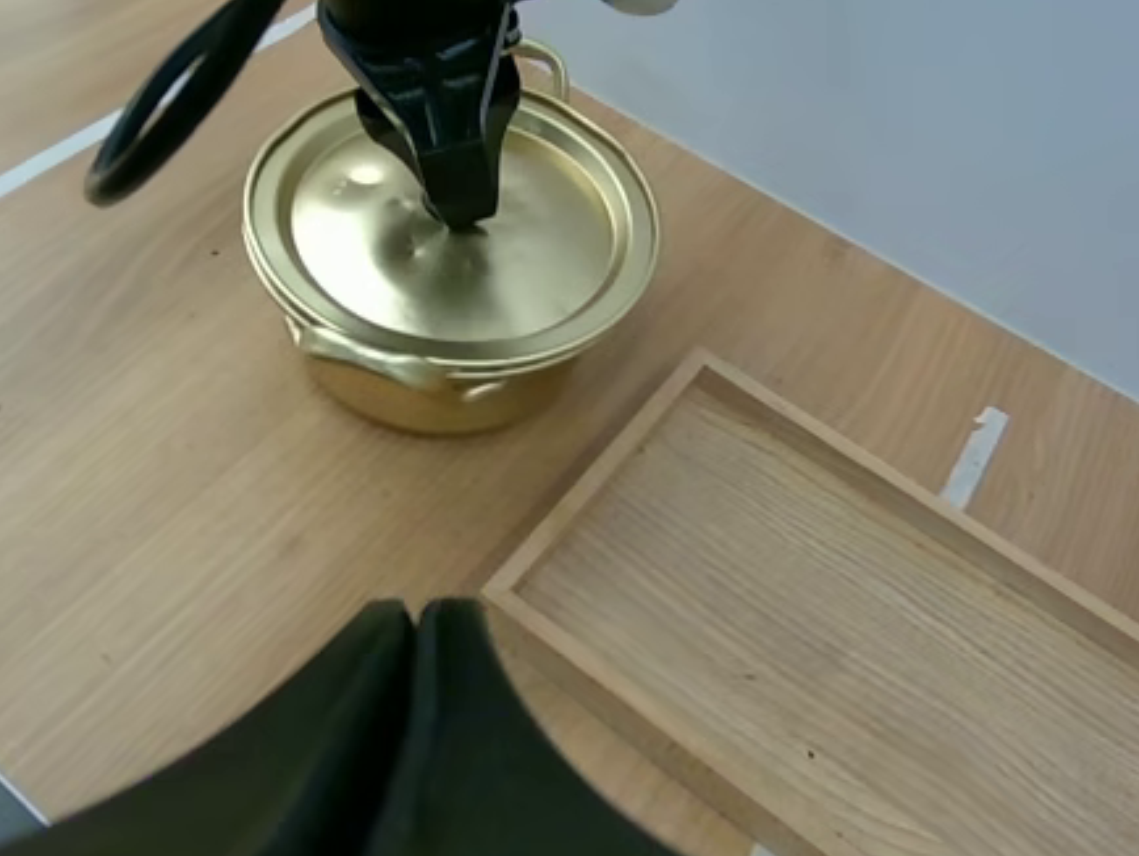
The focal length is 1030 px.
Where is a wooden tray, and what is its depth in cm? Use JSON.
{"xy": [993, 765], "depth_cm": 37.2}
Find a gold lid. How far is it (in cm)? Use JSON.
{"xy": [510, 295], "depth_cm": 39.6}
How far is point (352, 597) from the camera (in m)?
0.39
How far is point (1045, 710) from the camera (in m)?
0.39
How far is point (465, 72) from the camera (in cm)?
32.5
